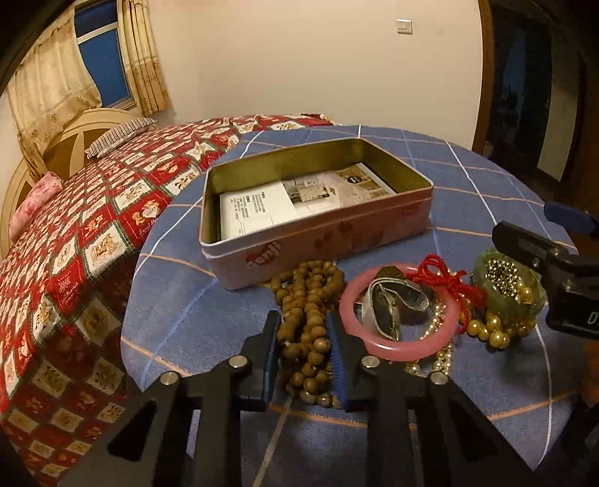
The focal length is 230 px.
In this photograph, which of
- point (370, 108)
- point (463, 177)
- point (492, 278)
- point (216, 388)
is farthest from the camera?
point (370, 108)

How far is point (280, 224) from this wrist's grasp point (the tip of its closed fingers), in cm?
6.2

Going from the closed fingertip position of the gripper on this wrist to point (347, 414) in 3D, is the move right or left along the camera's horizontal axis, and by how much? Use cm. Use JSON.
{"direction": "right", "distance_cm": 2.4}

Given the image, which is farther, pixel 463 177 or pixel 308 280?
pixel 463 177

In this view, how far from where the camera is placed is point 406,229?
188 mm

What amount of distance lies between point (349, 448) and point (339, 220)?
0.473ft

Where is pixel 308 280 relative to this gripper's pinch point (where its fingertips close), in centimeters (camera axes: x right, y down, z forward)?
(0.4, -2.0, 2.5)

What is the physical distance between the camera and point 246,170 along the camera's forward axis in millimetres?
262

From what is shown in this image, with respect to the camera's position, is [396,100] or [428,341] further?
[396,100]

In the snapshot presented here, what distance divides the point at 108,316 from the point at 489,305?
479 mm

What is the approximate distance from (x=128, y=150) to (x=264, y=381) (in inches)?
53.43

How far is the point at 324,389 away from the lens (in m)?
0.103

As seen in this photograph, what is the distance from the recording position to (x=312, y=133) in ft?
1.299

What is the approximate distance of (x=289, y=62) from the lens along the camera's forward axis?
117.7cm

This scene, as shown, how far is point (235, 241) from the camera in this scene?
147mm

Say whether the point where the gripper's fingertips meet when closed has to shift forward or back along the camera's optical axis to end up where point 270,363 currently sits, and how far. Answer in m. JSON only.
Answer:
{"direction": "back", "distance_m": 0.050}

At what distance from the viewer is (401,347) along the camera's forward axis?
107 millimetres

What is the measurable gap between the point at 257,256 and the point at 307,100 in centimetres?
162.7

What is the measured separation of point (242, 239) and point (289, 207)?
109mm

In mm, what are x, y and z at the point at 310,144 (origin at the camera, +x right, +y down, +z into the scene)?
(11, -141, 261)

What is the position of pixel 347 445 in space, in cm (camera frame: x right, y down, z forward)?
(2.3, 9.4, 8.5)

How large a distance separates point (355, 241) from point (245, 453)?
0.165m

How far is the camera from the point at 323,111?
53.16 inches

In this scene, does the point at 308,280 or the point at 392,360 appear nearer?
the point at 392,360

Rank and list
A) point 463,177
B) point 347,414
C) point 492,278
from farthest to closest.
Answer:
point 463,177 > point 492,278 > point 347,414

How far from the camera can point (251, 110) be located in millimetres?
1662

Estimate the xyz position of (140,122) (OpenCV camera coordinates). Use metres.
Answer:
(-1.270, -1.069, 1.238)
